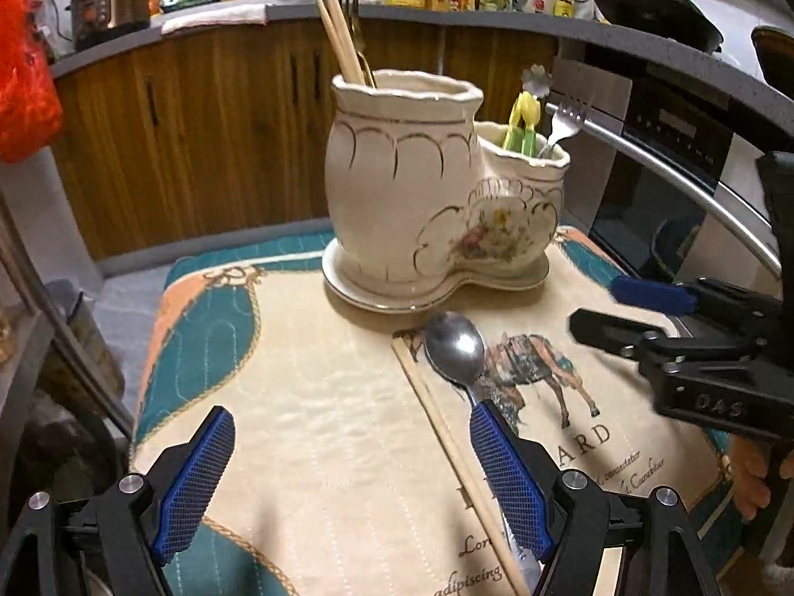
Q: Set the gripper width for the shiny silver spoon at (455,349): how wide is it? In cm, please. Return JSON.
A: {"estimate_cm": 4.8}
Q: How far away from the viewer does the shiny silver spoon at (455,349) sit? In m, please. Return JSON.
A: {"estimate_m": 0.215}
